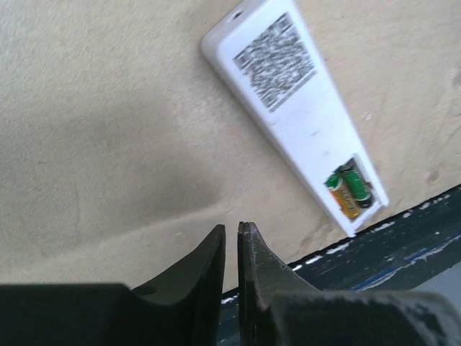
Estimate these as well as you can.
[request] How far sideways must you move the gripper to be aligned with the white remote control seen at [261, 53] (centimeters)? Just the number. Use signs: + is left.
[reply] -1
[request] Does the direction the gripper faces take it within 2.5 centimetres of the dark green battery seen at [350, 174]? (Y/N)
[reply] N
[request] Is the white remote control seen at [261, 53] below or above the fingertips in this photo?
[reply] above
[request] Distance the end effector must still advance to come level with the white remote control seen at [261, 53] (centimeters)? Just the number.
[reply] 3
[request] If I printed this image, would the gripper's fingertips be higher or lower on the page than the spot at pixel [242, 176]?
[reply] lower
